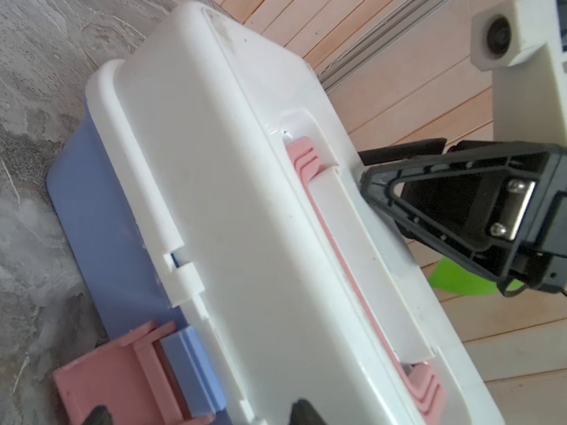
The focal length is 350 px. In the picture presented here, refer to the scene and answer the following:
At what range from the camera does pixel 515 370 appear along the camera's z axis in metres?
0.683

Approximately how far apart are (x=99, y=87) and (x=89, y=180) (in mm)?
43

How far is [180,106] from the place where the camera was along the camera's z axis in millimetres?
130

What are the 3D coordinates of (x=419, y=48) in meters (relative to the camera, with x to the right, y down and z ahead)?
(0.267, -0.316, 0.820)

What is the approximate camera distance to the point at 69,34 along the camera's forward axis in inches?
9.78

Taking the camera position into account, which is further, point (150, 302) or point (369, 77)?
point (369, 77)

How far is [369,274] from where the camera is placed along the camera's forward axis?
0.588ft

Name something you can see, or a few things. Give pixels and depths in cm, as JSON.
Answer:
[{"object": "pink latch", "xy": [100, 382], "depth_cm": 13.0}]

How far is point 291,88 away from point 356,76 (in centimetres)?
74.2

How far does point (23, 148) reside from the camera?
0.176 meters

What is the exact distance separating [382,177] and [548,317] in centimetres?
61.3

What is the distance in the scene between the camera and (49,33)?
0.230 meters

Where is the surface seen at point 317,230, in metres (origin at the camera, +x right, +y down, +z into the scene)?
(0.010, 0.006, 0.130)

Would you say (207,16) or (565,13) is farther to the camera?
(565,13)

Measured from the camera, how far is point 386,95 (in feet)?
2.770

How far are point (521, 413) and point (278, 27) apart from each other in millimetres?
764

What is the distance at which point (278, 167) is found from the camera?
0.421ft

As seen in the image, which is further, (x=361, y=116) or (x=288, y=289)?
(x=361, y=116)
